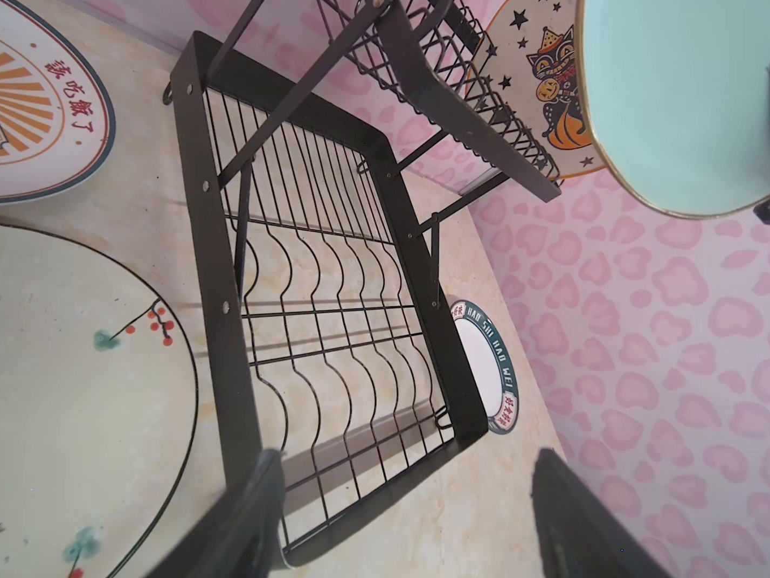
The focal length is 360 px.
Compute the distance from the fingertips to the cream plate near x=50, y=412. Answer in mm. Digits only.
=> 231
